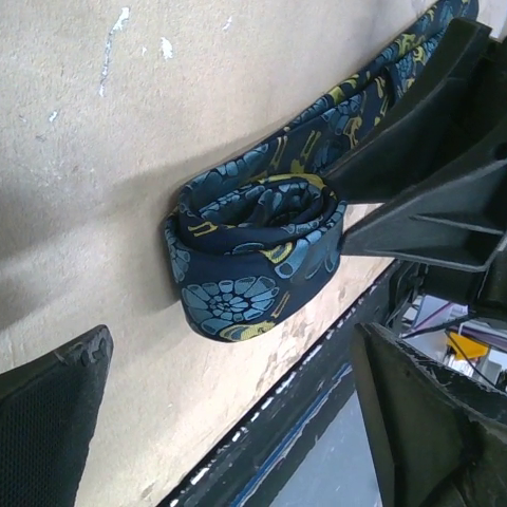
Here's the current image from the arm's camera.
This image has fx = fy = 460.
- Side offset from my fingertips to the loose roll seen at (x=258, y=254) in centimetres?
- 0.6 centimeters right
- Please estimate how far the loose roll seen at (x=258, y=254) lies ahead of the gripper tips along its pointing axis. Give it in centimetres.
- 3.9 centimeters
